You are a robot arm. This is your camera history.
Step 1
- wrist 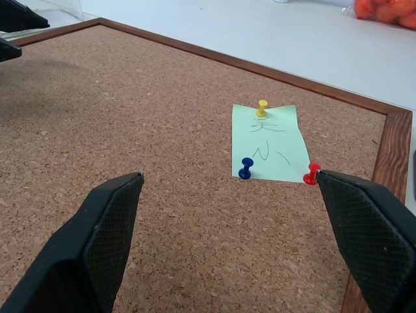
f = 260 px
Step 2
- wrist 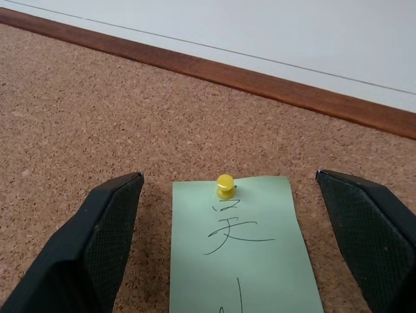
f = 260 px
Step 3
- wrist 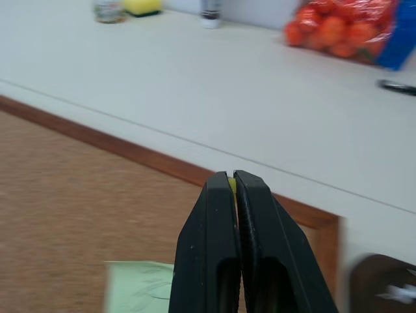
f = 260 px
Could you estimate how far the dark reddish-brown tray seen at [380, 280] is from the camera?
15.3 cm
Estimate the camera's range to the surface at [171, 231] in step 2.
10.1 cm
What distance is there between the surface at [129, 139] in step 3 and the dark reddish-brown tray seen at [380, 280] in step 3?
22.4 cm
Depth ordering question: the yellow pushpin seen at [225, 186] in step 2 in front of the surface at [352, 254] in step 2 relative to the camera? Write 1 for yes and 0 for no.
0
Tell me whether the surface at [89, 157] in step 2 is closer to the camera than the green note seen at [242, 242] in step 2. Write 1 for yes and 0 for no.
0
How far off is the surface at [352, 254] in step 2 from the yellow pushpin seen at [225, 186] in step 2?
4.7 cm
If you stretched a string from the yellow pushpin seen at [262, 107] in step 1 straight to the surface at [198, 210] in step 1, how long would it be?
9.9 cm
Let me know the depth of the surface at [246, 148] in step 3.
25.1 cm
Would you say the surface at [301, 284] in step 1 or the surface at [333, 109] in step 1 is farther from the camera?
The surface at [333, 109] in step 1
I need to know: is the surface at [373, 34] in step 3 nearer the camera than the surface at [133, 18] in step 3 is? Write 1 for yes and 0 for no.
1
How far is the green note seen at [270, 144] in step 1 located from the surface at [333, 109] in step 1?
8.2 cm
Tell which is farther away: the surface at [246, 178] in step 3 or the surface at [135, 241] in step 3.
The surface at [135, 241] in step 3
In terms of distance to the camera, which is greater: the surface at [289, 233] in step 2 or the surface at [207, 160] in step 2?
The surface at [207, 160] in step 2
